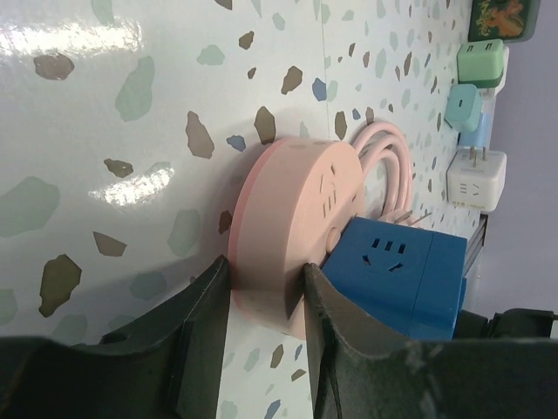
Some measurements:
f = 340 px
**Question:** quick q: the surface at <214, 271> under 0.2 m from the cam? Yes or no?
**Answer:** Yes

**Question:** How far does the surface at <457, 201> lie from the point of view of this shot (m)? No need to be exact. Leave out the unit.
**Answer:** 0.44

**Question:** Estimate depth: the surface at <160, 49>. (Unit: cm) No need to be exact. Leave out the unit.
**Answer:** 12

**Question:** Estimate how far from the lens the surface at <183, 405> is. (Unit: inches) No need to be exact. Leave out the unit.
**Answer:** 3

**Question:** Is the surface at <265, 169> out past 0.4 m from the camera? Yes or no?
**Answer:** No

